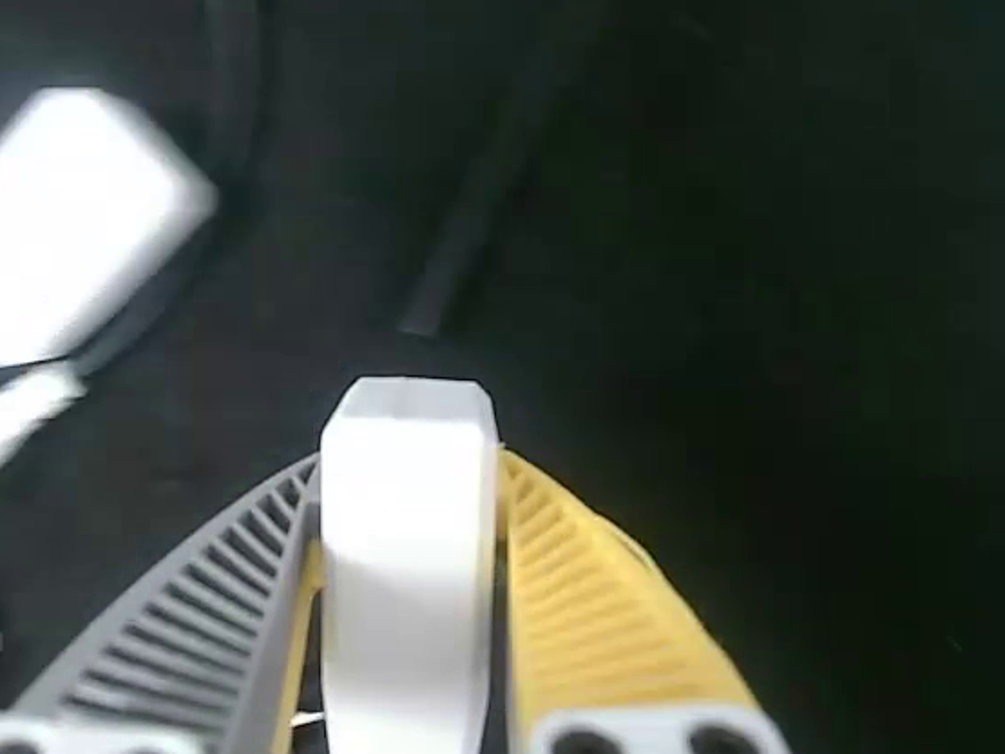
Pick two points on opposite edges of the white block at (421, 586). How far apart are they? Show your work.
Real span ~ 2.2 cm
Edges: (325, 586), (493, 586)
Span in pixels = 493 - 325 = 168 px
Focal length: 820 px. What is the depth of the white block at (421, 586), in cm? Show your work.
Distance from the camera = focal length * real span / span in pixels = 820 * 2.2 / 168 = 10.7 cm
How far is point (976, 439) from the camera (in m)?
0.157
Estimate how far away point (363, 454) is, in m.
0.107
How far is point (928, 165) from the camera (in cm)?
15.5
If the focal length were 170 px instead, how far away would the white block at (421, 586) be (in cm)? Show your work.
Distance from the camera = focal length * real span / span in pixels = 170 * 2.2 / 168 = 2.2 cm
